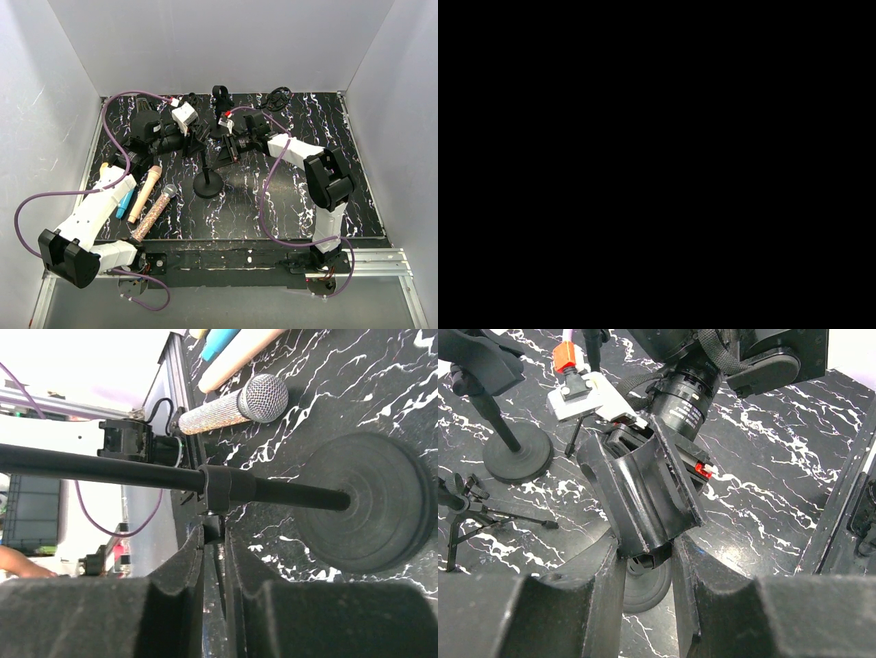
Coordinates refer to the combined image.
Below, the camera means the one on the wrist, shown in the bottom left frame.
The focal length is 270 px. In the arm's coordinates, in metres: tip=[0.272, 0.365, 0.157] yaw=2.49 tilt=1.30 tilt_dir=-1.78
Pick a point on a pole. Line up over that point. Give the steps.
Pole: pixel (103, 470)
Spot straight below the gripper: (355, 537)
Offset right in the picture ≈ -0.001 m
Offset up in the picture ≈ 0.026 m
Picture right, in the arm's axes = (cos(yaw), sin(yaw)) = (cos(2.49), sin(2.49)) = (-0.795, 0.606)
Picture up, in the arm's axes = (-sin(yaw), cos(yaw)) = (-0.606, -0.795)
Move = offset right × picture right + offset up × picture up = -0.001 × (-0.795, 0.606) + 0.026 × (-0.606, -0.795) = (-0.015, -0.021) m
Target = tip + move = (0.272, 0.365) + (-0.015, -0.021) = (0.257, 0.344) m
Distance to move = √((-0.015)² + (-0.021)²) = 0.026 m
Already lined up (within 0.02 m)? 0.026 ≥ 0.02, so no
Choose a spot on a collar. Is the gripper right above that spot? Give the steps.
Collar: pixel (222, 488)
Spot straight below the gripper: (355, 537)
Offset right in the picture ≈ 0.009 m, ignoring height (the point only appears left of the landing spot because of the viewpoint)
Offset up in the picture ≈ 0.023 m
Picture right, in the arm's axes = (cos(yaw), sin(yaw)) = (cos(2.49), sin(2.49)) = (-0.795, 0.606)
Picture up, in the arm's axes = (-sin(yaw), cos(yaw)) = (-0.606, -0.795)
Move = offset right × picture right + offset up × picture up = 0.009 × (-0.795, 0.606) + 0.023 × (-0.606, -0.795) = (-0.021, -0.013) m
Target = tip + move = (0.272, 0.365) + (-0.021, -0.013) = (0.251, 0.352) m
Distance to move = √((-0.021)² + (-0.013)²) = 0.025 m
Lined up (within 0.02 m)? 0.025 ≥ 0.02, so no
